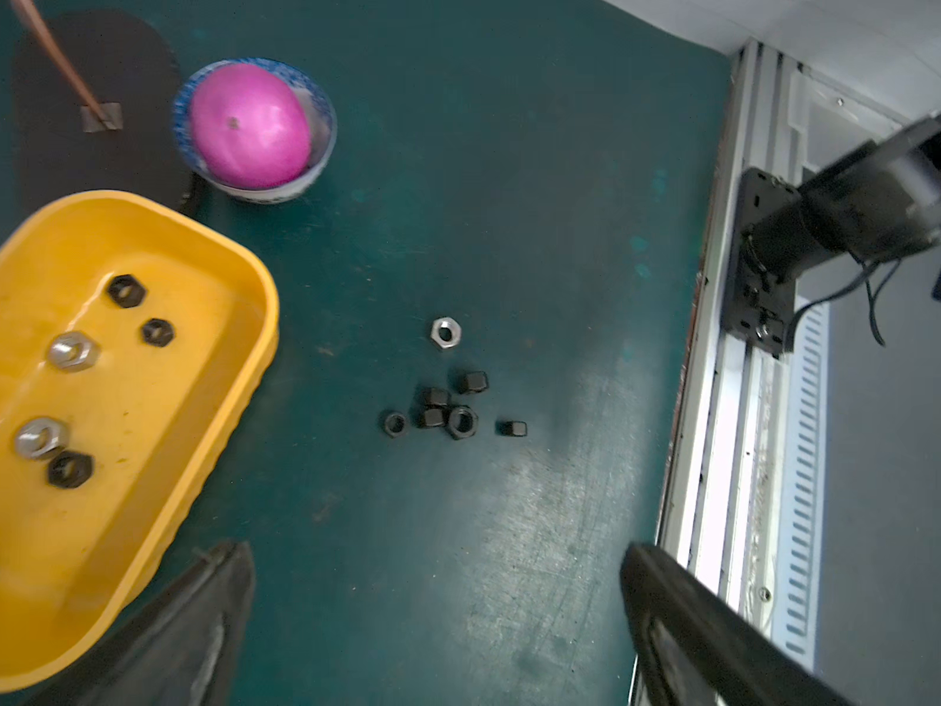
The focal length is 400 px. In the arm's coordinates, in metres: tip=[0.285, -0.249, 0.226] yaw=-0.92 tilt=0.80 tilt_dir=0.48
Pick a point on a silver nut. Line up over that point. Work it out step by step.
Silver nut: at (73, 351)
Where the gripper would land: (389, 507)
Offset right in the image ≈ -0.226 m
Offset up in the image ≈ 0.099 m
Image right, in the arm's axes = (cos(yaw), sin(yaw)) = (cos(-0.92), sin(-0.92)) = (0.606, -0.796)
Image up, in the arm's axes = (-sin(yaw), cos(yaw)) = (0.796, 0.606)
Move = offset right × image right + offset up × image up = -0.226 × (0.606, -0.796) + 0.099 × (0.796, 0.606) = (-0.058, 0.240) m
New position = tip + move = (0.285, -0.249) + (-0.058, 0.240) = (0.227, -0.009) m
Length of the move = √((-0.058)² + 0.240²) = 0.247 m
Lined up before the move (within 0.02 m)? 0.247 ≥ 0.02, so no
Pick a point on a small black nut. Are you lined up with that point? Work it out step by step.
Small black nut: at (159, 332)
Where the gripper would land: (389, 507)
Offset right in the image ≈ -0.175 m
Offset up in the image ≈ 0.117 m
Image right, in the arm's axes = (cos(yaw), sin(yaw)) = (cos(-0.92), sin(-0.92)) = (0.606, -0.796)
Image up, in the arm's axes = (-sin(yaw), cos(yaw)) = (0.796, 0.606)
Move = offset right × image right + offset up × image up = -0.175 × (0.606, -0.796) + 0.117 × (0.796, 0.606) = (-0.013, 0.210) m
New position = tip + move = (0.285, -0.249) + (-0.013, 0.210) = (0.272, -0.039) m
Length of the move = √((-0.013)² + 0.210²) = 0.210 m
Lined up (within 0.02 m)? 0.210 ≥ 0.02, so no
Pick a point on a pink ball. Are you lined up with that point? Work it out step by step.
Pink ball: at (249, 126)
Where the gripper would land: (389, 507)
Offset right in the image ≈ -0.107 m
Offset up in the image ≈ 0.234 m
Image right, in the arm's axes = (cos(yaw), sin(yaw)) = (cos(-0.92), sin(-0.92)) = (0.606, -0.796)
Image up, in the arm's axes = (-sin(yaw), cos(yaw)) = (0.796, 0.606)
Move = offset right × image right + offset up × image up = -0.107 × (0.606, -0.796) + 0.234 × (0.796, 0.606) = (0.121, 0.227) m
New position = tip + move = (0.285, -0.249) + (0.121, 0.227) = (0.406, -0.022) m
Length of the move = √(0.121² + 0.227²) = 0.257 m
Lined up (within 0.02 m)? 0.257 ≥ 0.02, so no
